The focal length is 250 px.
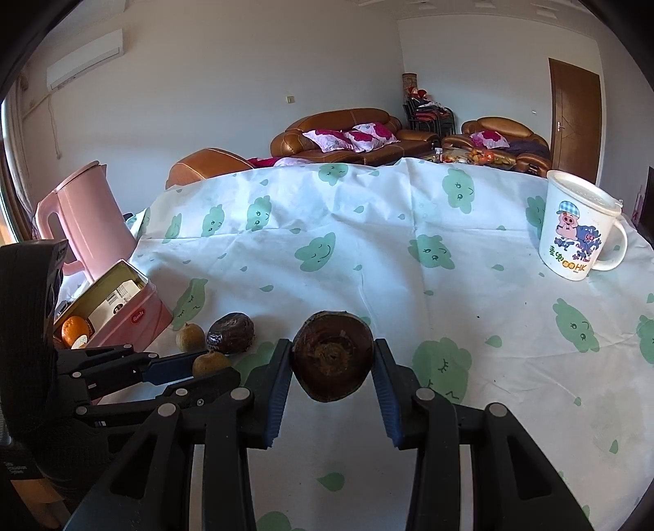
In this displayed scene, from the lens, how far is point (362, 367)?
0.347ft

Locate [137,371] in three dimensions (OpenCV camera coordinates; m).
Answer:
(-0.130, 0.061, 0.124)

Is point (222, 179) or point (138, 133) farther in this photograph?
point (138, 133)

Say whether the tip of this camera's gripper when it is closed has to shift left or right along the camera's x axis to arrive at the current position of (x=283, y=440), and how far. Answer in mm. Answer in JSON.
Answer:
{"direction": "left", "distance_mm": 29}

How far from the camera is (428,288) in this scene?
20.1 centimetres

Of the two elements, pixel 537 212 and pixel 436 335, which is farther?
pixel 537 212

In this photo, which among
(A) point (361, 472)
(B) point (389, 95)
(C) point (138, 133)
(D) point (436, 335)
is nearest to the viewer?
(A) point (361, 472)

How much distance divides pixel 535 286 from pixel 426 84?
467.1 centimetres

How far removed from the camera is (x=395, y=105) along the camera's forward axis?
3320 mm

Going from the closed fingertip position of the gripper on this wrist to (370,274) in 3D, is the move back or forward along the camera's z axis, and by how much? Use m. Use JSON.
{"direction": "forward", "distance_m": 0.096}

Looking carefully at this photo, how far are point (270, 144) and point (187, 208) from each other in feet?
8.127

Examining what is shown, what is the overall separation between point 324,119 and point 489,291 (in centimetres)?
295.9

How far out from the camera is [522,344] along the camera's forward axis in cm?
14.2

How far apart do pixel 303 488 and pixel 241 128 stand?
2.786 metres

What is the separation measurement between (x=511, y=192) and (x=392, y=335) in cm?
26.6

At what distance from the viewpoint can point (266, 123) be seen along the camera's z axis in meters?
2.273

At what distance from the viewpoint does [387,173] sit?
303 millimetres

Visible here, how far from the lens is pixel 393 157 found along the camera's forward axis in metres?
2.348

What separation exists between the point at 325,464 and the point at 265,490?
0.039 meters

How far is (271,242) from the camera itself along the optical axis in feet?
1.011

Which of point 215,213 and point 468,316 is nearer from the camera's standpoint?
point 468,316

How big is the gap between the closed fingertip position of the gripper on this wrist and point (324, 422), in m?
0.047

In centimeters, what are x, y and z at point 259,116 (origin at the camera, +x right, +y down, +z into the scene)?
(-75.1, -176.2, 217.6)

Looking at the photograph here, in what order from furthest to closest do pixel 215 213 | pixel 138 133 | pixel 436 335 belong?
pixel 138 133
pixel 215 213
pixel 436 335

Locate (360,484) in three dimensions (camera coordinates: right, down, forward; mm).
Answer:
(16, 107, 100)

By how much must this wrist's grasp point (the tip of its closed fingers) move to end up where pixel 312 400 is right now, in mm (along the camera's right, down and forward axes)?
(-12, 38, 15)

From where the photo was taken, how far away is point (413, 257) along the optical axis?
23.8 cm
